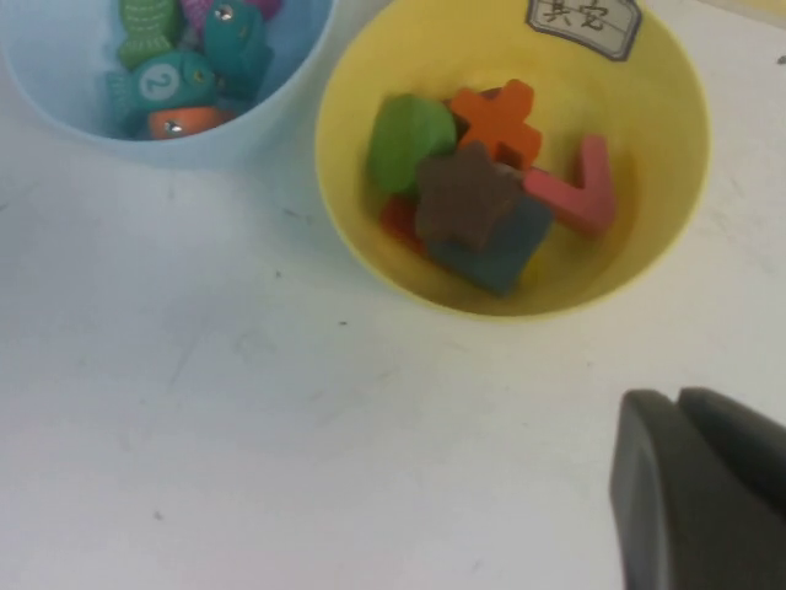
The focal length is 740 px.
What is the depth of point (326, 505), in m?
0.250
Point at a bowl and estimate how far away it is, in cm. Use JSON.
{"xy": [430, 51], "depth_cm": 26.7}
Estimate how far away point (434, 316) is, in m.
0.264
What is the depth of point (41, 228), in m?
0.290
